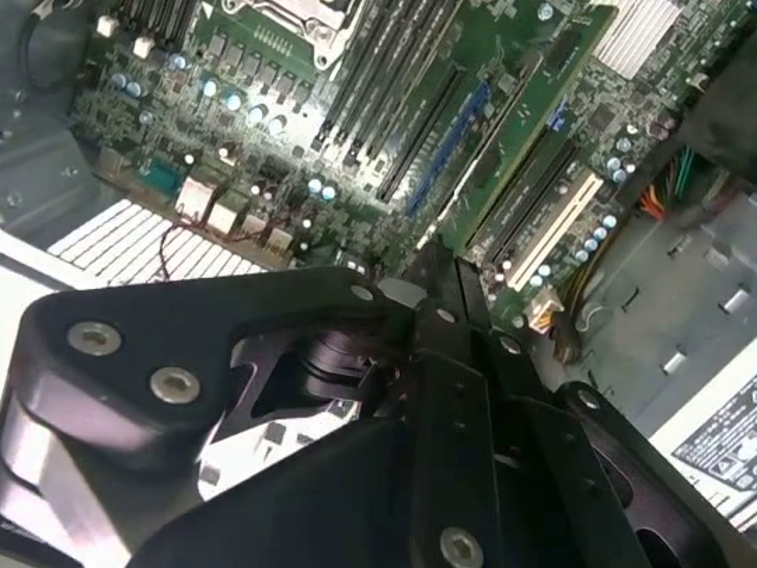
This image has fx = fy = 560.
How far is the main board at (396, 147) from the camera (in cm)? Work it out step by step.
Physical size ≈ 32.4 cm
Edges: (97, 147), (653, 147)
Apparent size = 653 - 97 = 556 px
Depth = focal length * physical size / apparent size = 560 * 32.4 / 556 = 32.6 cm
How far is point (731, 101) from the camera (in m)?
0.27
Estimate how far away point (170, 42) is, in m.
0.30
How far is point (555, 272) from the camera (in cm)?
36.9
